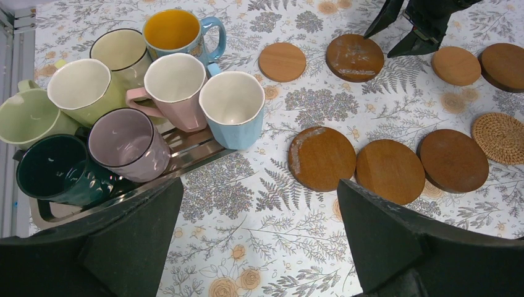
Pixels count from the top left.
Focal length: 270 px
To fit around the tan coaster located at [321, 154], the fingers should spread 10.8 cm.
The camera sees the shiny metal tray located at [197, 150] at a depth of 43.5 cm.
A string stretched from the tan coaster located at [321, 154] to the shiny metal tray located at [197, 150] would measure 20.1 cm.
